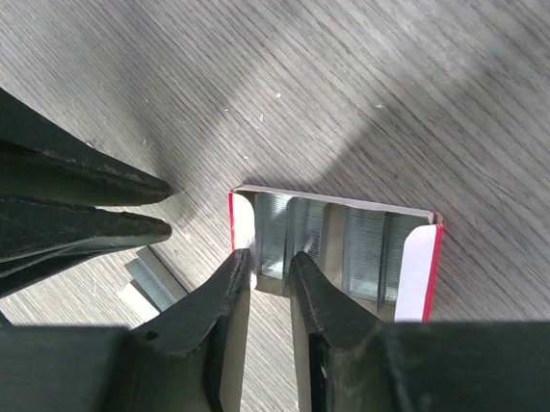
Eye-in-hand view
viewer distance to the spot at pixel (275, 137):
14.1 cm
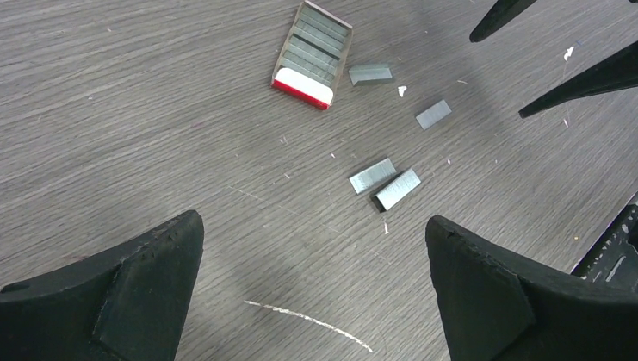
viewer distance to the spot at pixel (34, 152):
17.4 cm
